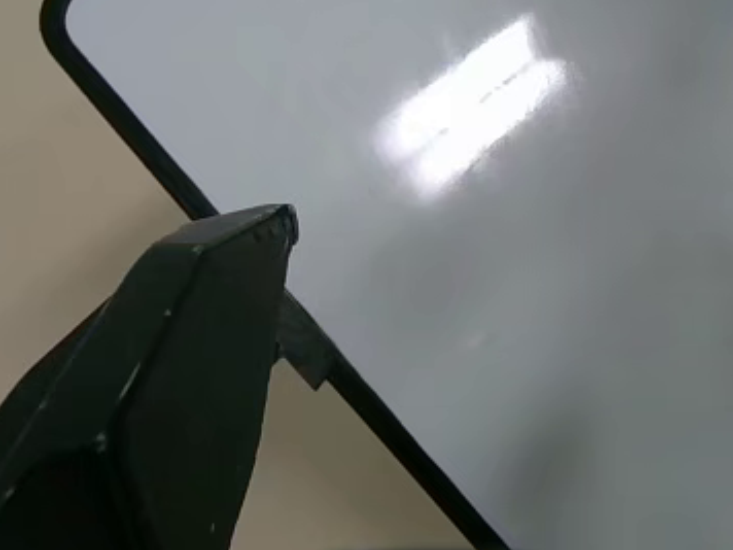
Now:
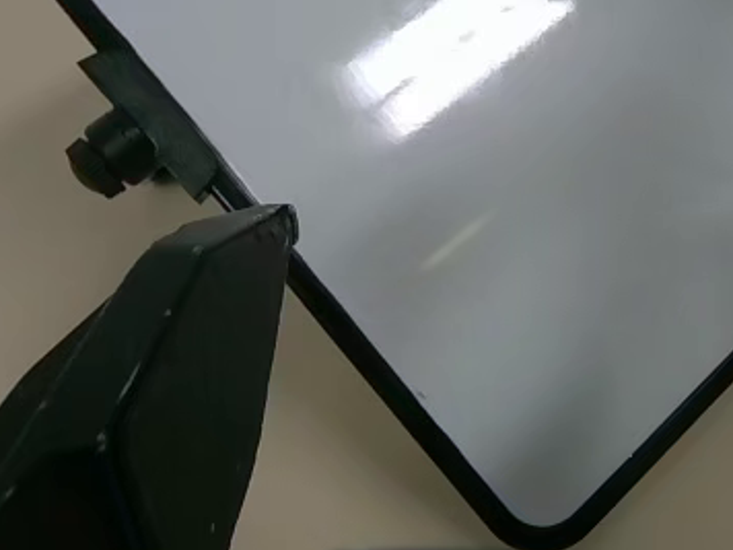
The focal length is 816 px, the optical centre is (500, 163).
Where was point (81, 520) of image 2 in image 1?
on the gripper
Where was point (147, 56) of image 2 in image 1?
hidden
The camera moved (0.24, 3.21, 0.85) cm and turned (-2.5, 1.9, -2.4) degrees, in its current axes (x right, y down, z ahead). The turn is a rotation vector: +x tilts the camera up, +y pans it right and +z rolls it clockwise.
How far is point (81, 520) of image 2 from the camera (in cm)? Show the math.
Match in image 1: it moves with the camera, so can't triangulate
Depth ~ 5.9 cm
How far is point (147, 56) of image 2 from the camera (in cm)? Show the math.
Match in image 1: hidden, so can't triangulate
Depth ~ 13.7 cm
